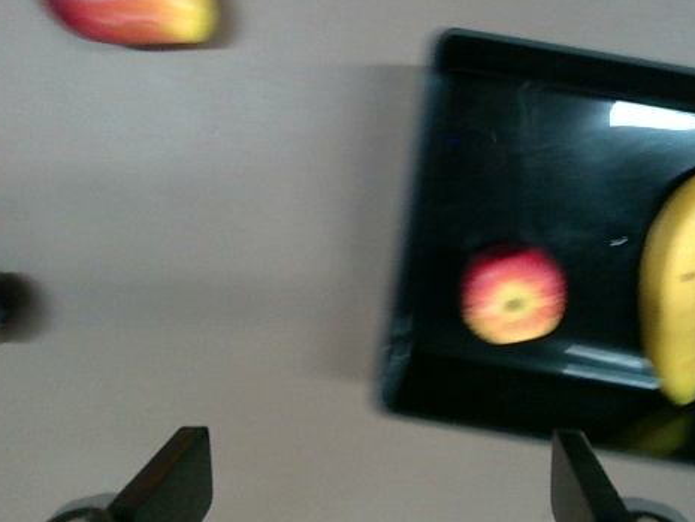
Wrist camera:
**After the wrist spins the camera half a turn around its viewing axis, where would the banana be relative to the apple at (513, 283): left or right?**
left

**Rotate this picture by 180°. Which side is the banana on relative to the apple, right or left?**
left

